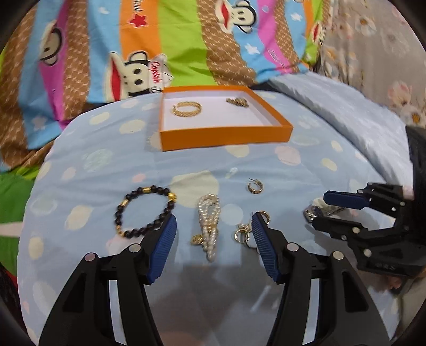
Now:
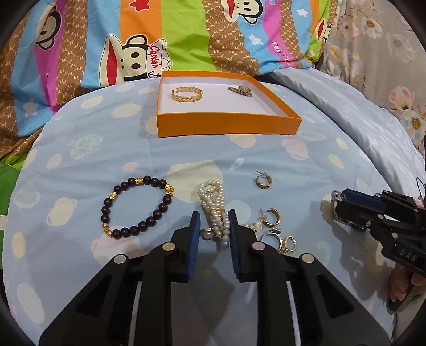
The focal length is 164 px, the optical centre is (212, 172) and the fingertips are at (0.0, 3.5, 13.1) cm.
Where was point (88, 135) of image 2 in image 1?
[99, 150]
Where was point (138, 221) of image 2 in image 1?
[146, 223]
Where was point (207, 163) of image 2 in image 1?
[205, 173]
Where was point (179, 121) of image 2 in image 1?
[179, 137]
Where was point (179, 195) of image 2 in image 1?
[181, 201]
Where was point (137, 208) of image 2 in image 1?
[145, 212]
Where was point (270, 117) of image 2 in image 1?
[263, 128]
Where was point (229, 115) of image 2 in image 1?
[224, 129]
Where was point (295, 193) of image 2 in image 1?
[284, 197]
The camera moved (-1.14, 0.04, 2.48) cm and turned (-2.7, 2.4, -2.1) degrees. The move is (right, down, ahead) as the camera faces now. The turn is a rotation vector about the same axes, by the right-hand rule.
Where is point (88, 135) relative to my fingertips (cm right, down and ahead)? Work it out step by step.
In image 1: (99, 150)
Lens distortion: too large to triangulate
Depth ~ 18.0 cm
Right of the camera ~ -17.7 cm
Down from the camera ~ -5.3 cm
Offset = (right, down, depth) - fingertips = (-17.7, -5.3, 18.0) - (0.0, 3.5, 13.1) = (-17.7, -8.8, 4.9) cm
Between the fingers? no
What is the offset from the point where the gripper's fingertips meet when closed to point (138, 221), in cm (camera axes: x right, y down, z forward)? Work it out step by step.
In image 1: (146, 223)
Lens distortion: too large to triangulate
Depth ~ 12.2 cm
Right of the camera ~ -6.2 cm
Down from the camera ~ 4.0 cm
Offset = (right, down, depth) - fingertips = (-6.2, 4.0, 12.2) - (0.0, 3.5, 13.1) = (-6.2, 0.5, -0.9) cm
Between the fingers? no
